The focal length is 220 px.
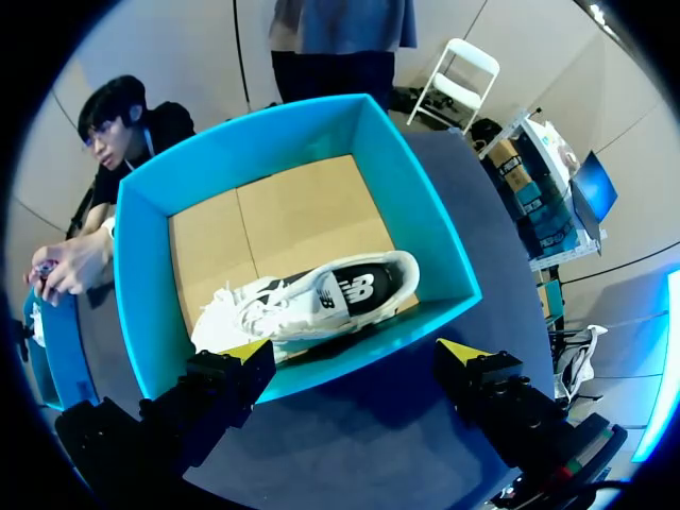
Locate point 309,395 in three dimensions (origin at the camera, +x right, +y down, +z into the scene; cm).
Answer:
(-6.5, 19.4, 27.6)

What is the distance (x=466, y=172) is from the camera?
431mm

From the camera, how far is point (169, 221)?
0.285 metres

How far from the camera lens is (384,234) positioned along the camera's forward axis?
350 mm

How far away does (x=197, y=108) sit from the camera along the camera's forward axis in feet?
2.829

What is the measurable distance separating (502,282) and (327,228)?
35.0cm

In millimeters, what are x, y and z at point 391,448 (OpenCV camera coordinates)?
(60, 310, 270)

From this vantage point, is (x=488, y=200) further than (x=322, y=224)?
Yes

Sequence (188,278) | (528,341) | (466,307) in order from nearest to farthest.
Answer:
(466,307), (188,278), (528,341)

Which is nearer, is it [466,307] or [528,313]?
[466,307]

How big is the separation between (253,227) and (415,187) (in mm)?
239

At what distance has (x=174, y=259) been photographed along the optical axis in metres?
0.277

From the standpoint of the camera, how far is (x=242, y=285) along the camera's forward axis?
29.4 cm

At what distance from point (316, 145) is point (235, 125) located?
0.138m

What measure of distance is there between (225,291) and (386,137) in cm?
26.7

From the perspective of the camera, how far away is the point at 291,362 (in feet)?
0.831

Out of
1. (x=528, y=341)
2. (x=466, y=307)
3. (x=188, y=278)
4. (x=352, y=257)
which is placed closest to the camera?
(x=466, y=307)

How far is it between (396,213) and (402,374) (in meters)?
0.241

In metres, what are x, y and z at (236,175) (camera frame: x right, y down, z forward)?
(-0.186, -0.134, 0.298)

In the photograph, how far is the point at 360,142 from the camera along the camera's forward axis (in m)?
0.322

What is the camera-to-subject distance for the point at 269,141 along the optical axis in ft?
0.869

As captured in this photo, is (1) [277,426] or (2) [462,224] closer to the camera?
(1) [277,426]

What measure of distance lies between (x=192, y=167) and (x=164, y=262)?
0.150 metres
